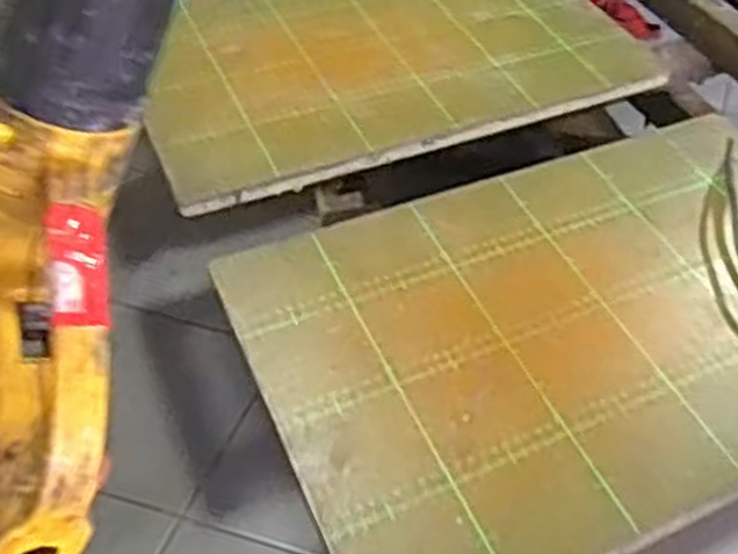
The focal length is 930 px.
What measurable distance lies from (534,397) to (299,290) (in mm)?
228

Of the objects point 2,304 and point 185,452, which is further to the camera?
point 185,452

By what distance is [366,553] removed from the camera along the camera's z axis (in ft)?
2.203

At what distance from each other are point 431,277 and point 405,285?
25 millimetres

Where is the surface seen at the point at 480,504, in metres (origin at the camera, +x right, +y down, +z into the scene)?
(0.083, 0.165, 0.691)

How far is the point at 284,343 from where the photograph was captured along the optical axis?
0.799m

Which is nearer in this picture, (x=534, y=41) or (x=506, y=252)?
(x=506, y=252)

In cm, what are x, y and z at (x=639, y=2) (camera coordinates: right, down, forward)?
(36.0, -36.6, 118.2)

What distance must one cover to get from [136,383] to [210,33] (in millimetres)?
842

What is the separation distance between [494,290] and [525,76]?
0.356 metres

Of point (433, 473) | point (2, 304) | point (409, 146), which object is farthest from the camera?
point (409, 146)

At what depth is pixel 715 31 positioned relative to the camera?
1.097m

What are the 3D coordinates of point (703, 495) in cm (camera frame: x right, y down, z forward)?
(25.3, 16.5, 69.0)

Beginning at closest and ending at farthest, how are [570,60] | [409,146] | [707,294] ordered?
[707,294] < [409,146] < [570,60]

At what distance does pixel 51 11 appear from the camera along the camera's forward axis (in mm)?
368

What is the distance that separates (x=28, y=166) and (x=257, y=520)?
4.475ft

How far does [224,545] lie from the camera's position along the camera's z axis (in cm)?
168.0

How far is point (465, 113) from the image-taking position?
102.7 centimetres

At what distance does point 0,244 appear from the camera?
0.418 metres

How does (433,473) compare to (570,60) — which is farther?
(570,60)

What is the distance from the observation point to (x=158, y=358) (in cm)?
177.0

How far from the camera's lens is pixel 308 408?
0.755 metres

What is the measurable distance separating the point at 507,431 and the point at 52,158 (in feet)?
1.446
